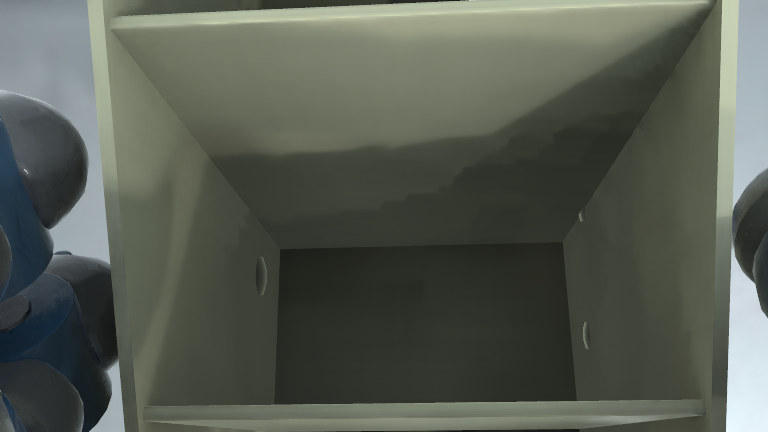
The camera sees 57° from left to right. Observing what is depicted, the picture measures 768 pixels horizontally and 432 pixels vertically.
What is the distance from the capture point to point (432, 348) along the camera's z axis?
0.621ft

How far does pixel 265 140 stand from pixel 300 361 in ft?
0.27

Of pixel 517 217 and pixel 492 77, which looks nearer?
pixel 492 77

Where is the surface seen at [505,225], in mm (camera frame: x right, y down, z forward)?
(31, 2, 181)

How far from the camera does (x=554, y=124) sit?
4.88 inches

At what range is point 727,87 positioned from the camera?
0.294 feet

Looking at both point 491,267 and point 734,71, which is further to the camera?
point 491,267

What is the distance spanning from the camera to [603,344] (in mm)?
153

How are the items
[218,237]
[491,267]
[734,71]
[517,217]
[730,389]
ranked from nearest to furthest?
[734,71], [218,237], [517,217], [491,267], [730,389]

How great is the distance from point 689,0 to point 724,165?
21mm

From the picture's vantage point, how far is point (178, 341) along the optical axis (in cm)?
11.7

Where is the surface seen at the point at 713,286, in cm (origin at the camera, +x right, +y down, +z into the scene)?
(4.3, 0.9, 9.4)

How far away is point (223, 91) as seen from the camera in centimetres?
11.1

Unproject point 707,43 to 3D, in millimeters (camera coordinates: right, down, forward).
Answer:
(43, -23, 93)

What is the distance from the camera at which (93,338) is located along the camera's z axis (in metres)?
0.11

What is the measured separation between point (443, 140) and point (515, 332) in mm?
78

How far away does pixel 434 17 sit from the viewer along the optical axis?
0.09 m

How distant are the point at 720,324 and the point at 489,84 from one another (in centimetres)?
4.8

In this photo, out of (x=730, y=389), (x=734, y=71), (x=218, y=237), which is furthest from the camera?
(x=730, y=389)

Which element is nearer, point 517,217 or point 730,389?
point 517,217

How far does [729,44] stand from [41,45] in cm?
108.4

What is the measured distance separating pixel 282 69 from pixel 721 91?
60 mm

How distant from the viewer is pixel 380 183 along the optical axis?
5.95 inches
